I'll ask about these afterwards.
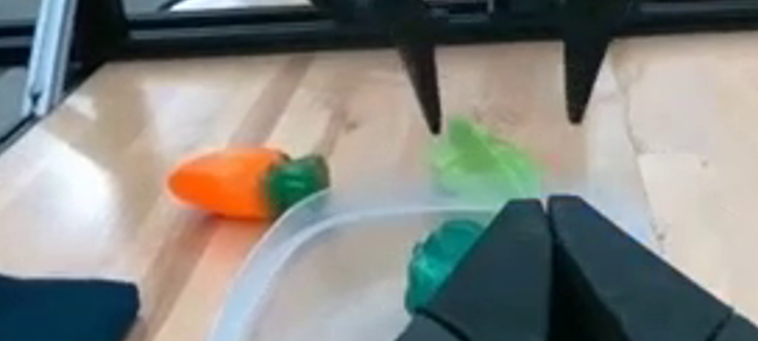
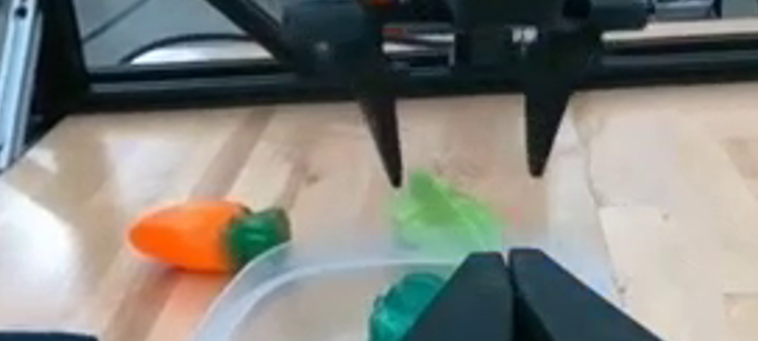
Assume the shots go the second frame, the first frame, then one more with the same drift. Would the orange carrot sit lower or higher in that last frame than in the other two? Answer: higher
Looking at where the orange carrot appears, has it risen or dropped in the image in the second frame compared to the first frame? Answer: dropped
